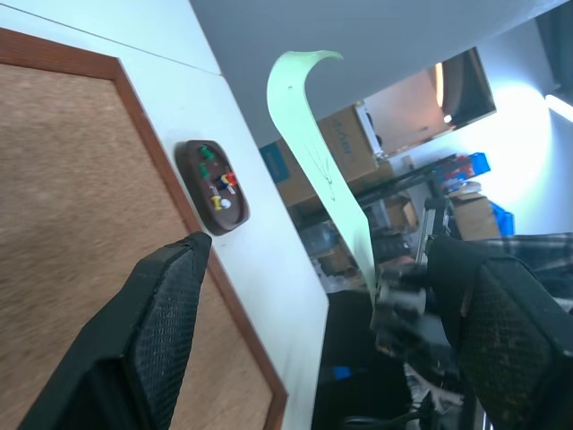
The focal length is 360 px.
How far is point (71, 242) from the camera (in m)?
0.163
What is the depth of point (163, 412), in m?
0.069
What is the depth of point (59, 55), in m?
0.201
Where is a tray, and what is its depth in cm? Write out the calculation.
Location: (185, 155)
Endpoints: (191, 139), (233, 230)
Apparent size = √((233 - 191)² + (230 - 139)²) = 100 px
Real size ≈ 9.2 cm
Depth = focal length · real size / apparent size = 360 · 9.2 / 100 = 33.1 cm
